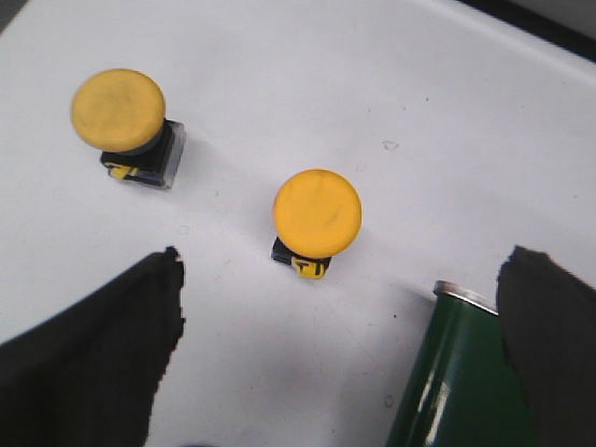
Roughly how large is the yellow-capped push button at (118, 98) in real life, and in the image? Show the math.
Physical span ≈ 3.7 cm
Edge pixels: (118, 69), (118, 152)
Span in the image = 152 - 69 = 83 px
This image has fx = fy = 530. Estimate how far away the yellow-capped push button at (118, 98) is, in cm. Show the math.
Distance from the camera = focal length * physical span / span in the image = 530 * 3.7 / 83 = 23.6 cm
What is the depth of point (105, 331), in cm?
8.2
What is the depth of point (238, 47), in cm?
32.4
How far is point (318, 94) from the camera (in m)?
0.321
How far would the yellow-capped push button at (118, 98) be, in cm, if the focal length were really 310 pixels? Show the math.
Distance from the camera = focal length * physical span / span in the image = 310 * 3.7 / 83 = 13.8 cm
